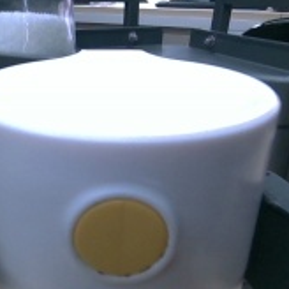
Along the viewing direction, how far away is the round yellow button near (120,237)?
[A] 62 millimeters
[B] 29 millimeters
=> A
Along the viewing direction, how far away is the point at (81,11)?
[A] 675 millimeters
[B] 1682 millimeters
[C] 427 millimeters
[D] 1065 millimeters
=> B
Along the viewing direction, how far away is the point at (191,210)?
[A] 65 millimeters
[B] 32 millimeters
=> A
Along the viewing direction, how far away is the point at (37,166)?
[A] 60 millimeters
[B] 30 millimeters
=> A
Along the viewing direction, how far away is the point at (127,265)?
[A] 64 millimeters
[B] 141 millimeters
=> A
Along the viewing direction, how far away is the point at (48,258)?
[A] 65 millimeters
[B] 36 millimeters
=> A
